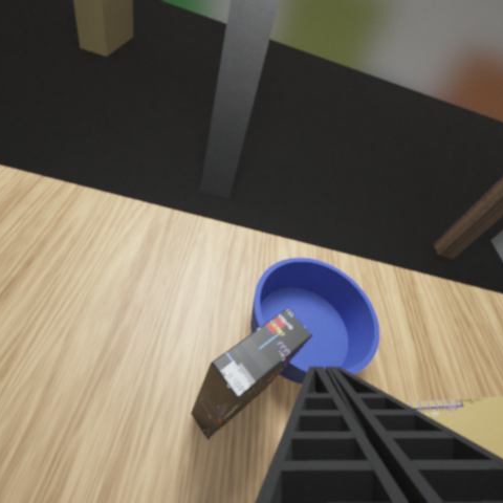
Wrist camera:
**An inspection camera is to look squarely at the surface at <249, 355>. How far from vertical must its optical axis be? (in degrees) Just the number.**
0

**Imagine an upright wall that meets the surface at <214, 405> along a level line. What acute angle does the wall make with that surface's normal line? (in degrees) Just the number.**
90

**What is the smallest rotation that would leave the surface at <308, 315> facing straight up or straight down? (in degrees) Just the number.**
0

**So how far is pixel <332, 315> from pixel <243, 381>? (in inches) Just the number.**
6.1

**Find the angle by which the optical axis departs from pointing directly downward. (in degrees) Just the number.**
43

